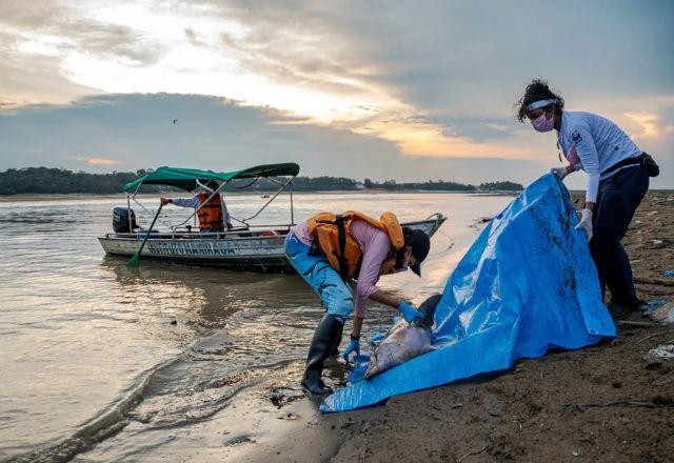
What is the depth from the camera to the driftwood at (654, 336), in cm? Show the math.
Edge pixels: (637, 342), (668, 331)
Real size across the view ≈ 23.7 cm
Size in the image = √((668 - 637)² + (342 - 331)²) = 33 px
Focal length ≈ 510 px
Depth = focal length × real size / size in the image = 510 × 23.7 / 33 = 366.3 cm
